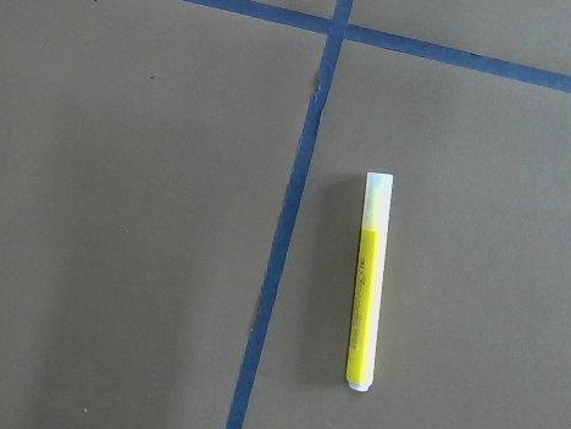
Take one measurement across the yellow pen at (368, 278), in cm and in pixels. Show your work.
True span ≈ 13.3 cm
Endpoints: (358, 390), (379, 173)
Span in the image = sqrt((379 - 358)^2 + (390 - 173)^2) = 218 px
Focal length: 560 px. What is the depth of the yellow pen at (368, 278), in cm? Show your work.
Depth = focal length * true span / span in the image = 560 * 13.3 / 218 = 34.2 cm
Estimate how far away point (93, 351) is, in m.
0.369
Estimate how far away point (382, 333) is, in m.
0.357
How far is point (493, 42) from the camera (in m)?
0.362
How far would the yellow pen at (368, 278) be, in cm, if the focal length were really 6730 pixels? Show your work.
Depth = focal length * true span / span in the image = 6730 * 13.3 / 218 = 410.6 cm
